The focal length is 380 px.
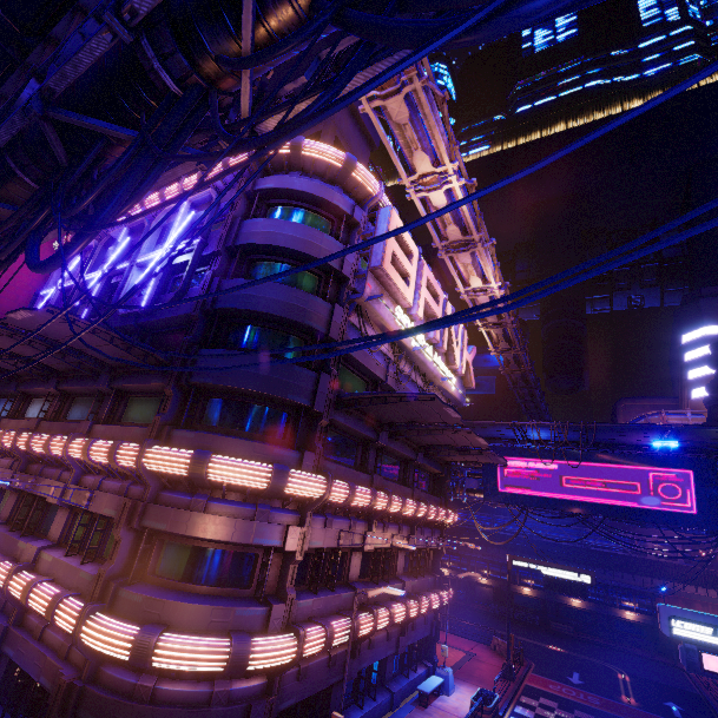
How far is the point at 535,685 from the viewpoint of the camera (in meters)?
24.4

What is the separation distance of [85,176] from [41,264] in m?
2.48

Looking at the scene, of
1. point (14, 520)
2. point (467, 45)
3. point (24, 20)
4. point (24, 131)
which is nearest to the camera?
point (467, 45)

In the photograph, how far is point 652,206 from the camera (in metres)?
73.0

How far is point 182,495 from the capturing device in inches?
470

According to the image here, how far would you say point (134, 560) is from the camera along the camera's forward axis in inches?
463

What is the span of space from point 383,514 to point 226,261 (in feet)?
42.7

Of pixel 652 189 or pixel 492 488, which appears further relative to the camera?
pixel 652 189

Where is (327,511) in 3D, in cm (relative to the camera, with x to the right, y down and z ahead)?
(-124, 588, 1456)

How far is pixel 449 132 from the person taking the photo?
1690cm

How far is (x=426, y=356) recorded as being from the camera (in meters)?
21.5

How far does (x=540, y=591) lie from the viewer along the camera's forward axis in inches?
1727

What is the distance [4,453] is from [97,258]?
11.4 m

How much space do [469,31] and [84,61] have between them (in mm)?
5940

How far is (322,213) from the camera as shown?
1692 cm

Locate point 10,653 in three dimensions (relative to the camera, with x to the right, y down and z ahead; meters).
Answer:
(-11.43, 9.65, 12.32)

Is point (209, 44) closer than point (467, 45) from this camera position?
No

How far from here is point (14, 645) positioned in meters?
12.4

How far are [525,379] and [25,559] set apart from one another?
41.7 meters

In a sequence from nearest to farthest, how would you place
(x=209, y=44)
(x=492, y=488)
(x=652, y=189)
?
(x=209, y=44)
(x=492, y=488)
(x=652, y=189)

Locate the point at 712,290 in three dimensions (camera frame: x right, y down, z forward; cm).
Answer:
(4556, -882, 4862)

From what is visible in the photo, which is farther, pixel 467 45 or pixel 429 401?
pixel 429 401

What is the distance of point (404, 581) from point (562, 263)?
75912 millimetres
